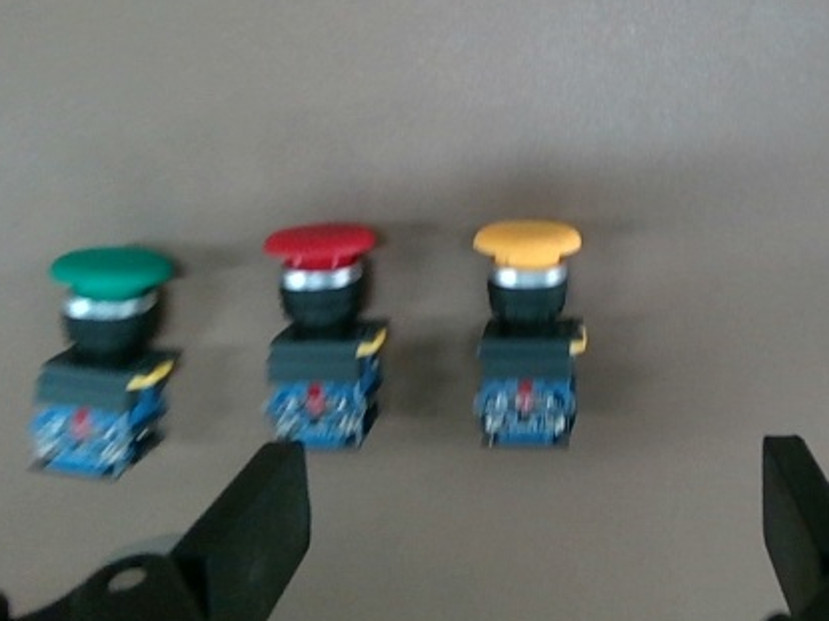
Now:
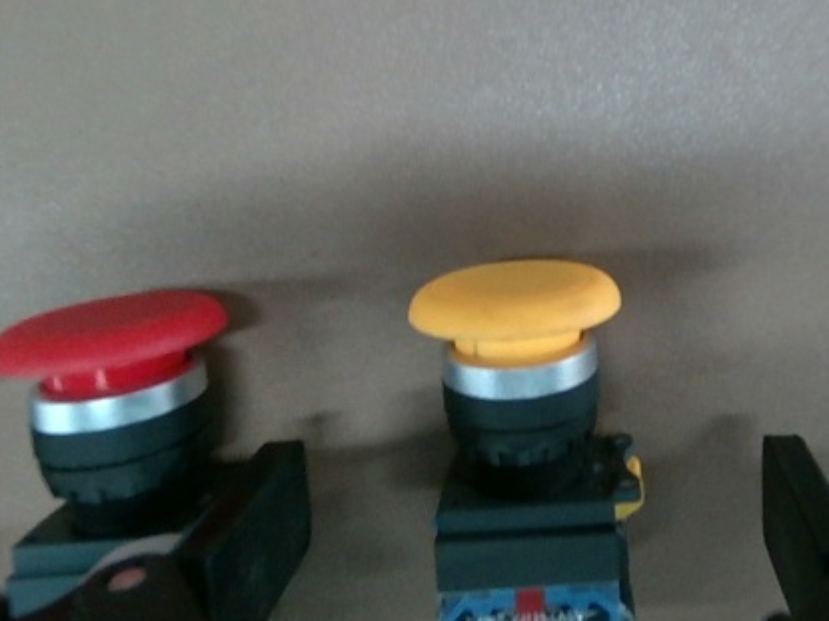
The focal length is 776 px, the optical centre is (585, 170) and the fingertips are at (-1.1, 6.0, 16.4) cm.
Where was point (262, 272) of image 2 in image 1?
[391, 217]
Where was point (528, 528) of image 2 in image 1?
[526, 351]
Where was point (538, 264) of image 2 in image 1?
[541, 221]
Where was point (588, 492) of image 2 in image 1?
[558, 337]
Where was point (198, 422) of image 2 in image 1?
[359, 292]
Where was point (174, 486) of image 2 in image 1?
[342, 324]
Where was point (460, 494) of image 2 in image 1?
[493, 332]
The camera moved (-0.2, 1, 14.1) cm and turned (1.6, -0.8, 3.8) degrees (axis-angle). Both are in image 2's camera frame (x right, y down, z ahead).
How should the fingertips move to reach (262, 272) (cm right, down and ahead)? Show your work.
Match in image 1: (391, 217)
Lens distortion: small
With the camera's turn undone = (391, 217) rotated by (-1.6, 0.8, -3.8) degrees = (406, 251)
Shift in x = 406 - 262 = 144 px
Pixels from centre = 406 - 585 = -179 px
Depth = (focal length * move right - pixels from centre * move ahead) / shift = (776 * (-0.2) - (-179) * 14.1) / 144 = (-155.2 - (-2523.9)) / 144 = 2368.7 / 144 = 16.4 cm
Right of the camera = (x - centre x) * depth / focal length = (262 - 585) * 16.4 / 776 = -6.8 cm
Down from the camera = (y - centre y) * depth / focal length = (272 - 170) * 16.4 / 776 = 2.2 cm
From the fingertips = (right, down, depth) - fingertips = (-6.8, 2.2, 16.4) - (-1.1, 6.0, 16.4) = (-5.7, -3.8, 0.0) cm
Between the fingers? no
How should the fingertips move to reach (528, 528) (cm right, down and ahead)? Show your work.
Match in image 1: (526, 351)
Lens distortion: small
With the camera's turn undone = (526, 351) rotated by (-1.6, 0.8, -3.8) degrees = (549, 377)
Shift in y = 377 - 528 = -151 px
Pixels from centre = 377 - 170 = 207 px
Depth = (focal length * move down - pixels from centre * move ahead) / shift = (776 * 1 - 207 * 14.1) / (-151) = (776 - 2918.7) / (-151) = -2142.7 / (-151) = 14.2 cm
Right of the camera = (x - centre x) * depth / focal length = (528 - 585) * 14.2 / 776 = -1.0 cm
Down from the camera = (y - centre y) * depth / focal length = (528 - 170) * 14.2 / 776 = 6.6 cm
From the fingertips = (right, down, depth) - fingertips = (-1.0, 6.6, 14.2) - (-1.1, 6.0, 16.4) = (0.1, 0.6, -2.2) cm
Between the fingers? yes
